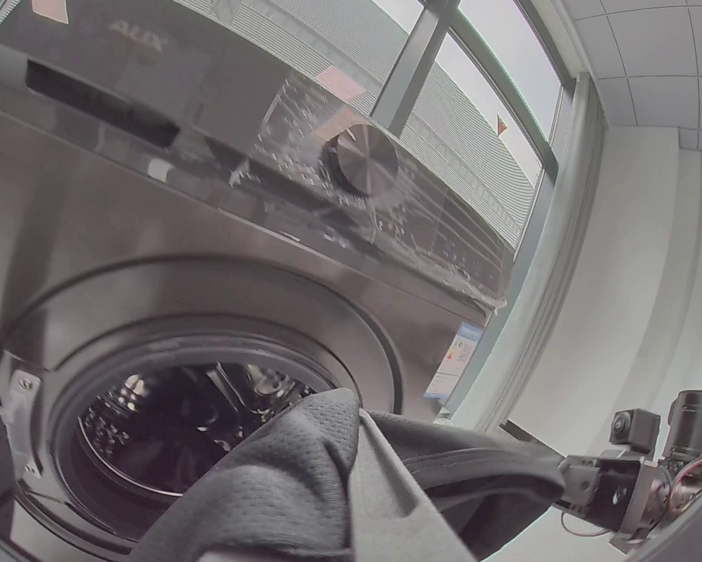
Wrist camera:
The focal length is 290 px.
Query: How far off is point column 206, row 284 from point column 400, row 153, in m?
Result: 0.195
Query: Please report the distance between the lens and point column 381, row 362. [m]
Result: 0.303
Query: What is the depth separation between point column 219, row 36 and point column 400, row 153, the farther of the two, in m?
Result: 0.099
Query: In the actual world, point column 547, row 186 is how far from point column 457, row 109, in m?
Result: 1.073
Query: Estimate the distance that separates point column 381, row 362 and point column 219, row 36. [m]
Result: 0.322
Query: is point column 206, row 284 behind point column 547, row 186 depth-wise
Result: Nope
